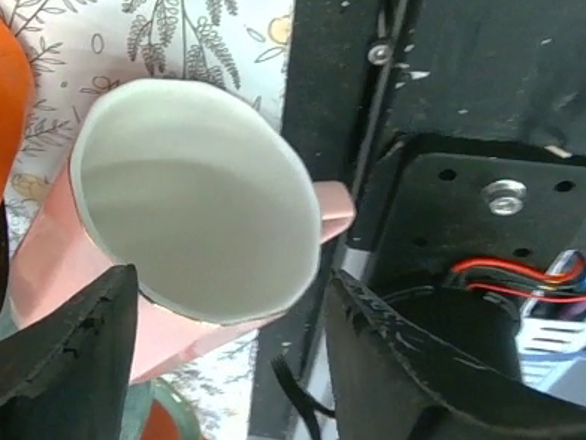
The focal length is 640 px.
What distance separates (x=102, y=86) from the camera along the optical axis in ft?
0.710

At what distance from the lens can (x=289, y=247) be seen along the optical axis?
0.677ft

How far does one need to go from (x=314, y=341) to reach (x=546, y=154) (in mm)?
180

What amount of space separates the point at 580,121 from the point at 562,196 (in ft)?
0.131

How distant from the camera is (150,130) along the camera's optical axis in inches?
8.26

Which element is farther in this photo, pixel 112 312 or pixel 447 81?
pixel 447 81

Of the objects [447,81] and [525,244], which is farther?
[525,244]

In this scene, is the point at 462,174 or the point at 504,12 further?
the point at 462,174

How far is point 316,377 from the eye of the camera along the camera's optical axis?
38.3 cm

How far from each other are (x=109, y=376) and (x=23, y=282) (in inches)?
4.56

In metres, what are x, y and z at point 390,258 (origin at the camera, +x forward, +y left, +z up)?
(0.280, -0.041, -0.016)

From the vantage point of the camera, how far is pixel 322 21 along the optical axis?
0.212m

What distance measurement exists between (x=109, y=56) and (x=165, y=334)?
0.094m

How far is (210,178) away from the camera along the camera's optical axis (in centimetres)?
21.9

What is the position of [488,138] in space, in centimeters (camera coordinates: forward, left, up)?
(23.0, -6.7, 2.9)

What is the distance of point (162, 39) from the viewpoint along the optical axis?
0.200 meters

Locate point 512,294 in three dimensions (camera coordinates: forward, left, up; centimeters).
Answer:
(28.8, -9.4, -3.2)

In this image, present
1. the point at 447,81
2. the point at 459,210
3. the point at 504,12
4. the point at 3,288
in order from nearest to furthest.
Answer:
the point at 504,12 < the point at 447,81 < the point at 3,288 < the point at 459,210

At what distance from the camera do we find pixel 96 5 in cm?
19.1

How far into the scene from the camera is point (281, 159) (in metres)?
0.217

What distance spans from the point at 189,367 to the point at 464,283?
0.620 feet

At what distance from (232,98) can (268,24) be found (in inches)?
1.18

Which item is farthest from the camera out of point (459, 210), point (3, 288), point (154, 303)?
point (459, 210)
